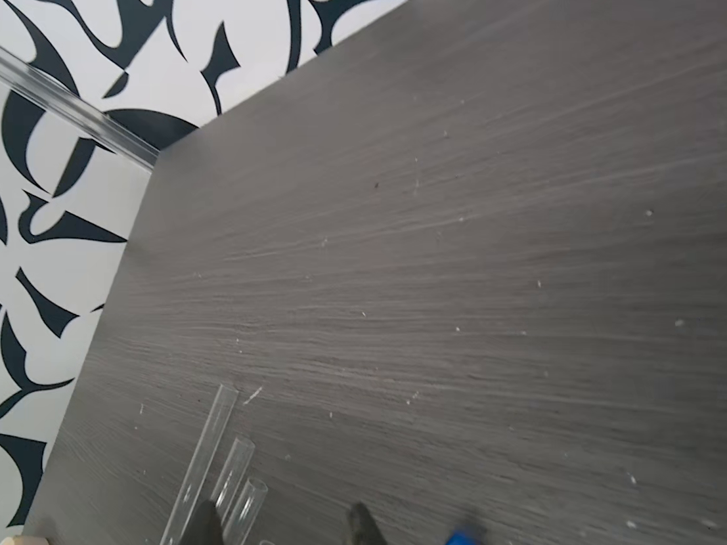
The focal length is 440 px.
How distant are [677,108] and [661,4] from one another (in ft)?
0.213

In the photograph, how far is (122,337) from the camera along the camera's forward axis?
57.3 centimetres

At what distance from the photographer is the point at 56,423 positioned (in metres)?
0.625

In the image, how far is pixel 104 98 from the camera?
2.145 ft

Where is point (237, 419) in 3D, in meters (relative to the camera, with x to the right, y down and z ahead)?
(-0.104, 0.111, 0.346)

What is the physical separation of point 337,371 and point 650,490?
0.170 meters

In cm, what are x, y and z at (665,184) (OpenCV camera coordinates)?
(13.0, -3.6, 21.7)

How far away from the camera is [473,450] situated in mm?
223

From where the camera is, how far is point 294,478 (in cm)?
28.5

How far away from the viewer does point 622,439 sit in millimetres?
190

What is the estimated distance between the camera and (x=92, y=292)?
0.676 metres

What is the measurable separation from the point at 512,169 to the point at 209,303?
0.315m

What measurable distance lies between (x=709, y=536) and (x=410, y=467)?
0.116 meters

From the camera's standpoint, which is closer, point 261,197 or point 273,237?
point 273,237

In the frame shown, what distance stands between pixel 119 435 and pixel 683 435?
50.1cm

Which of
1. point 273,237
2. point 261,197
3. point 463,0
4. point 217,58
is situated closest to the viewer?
point 463,0

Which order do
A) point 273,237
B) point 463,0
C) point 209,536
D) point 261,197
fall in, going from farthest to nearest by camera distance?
point 261,197
point 273,237
point 463,0
point 209,536

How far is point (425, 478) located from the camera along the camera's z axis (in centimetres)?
23.2

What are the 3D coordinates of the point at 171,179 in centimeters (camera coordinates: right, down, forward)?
(-31.3, -14.1, 67.3)

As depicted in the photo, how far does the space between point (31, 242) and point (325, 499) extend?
2.057 ft

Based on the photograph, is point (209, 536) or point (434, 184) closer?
point (209, 536)

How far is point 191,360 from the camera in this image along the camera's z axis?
1.394 feet

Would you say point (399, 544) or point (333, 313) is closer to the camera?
point (399, 544)
